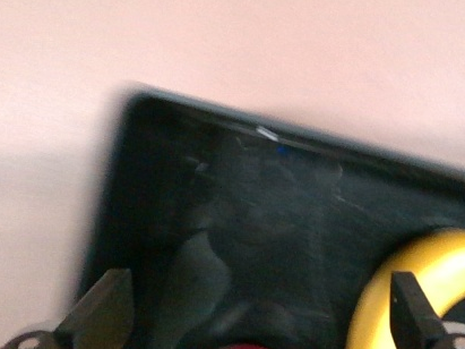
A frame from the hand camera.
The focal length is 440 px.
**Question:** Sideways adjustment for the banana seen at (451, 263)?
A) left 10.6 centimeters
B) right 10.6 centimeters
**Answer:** B) right 10.6 centimeters

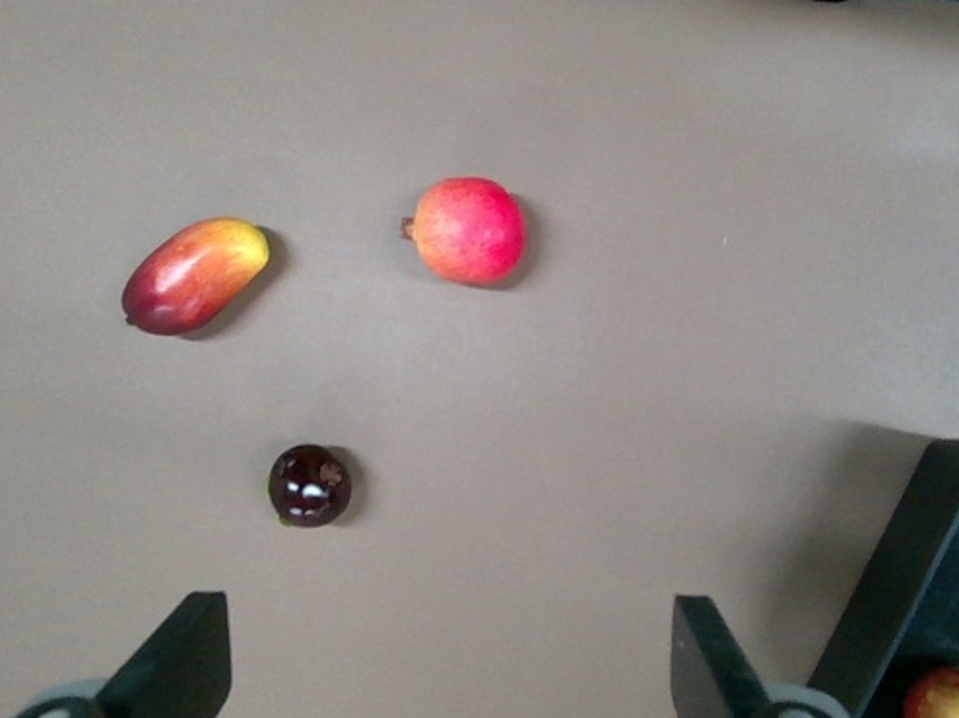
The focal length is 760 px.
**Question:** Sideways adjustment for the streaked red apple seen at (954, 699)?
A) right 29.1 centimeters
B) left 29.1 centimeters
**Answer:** A) right 29.1 centimeters

